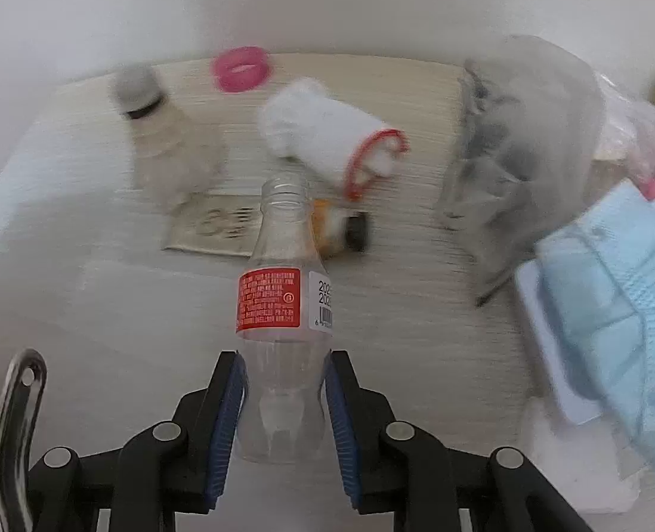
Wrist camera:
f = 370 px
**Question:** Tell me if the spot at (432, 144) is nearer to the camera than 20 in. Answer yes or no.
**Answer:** yes

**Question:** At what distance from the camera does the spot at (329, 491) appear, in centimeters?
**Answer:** It's roughly 12.4 cm from the lens.

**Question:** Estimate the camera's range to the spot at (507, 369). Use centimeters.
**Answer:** That's 13.5 cm.

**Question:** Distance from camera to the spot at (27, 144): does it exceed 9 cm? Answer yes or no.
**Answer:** yes

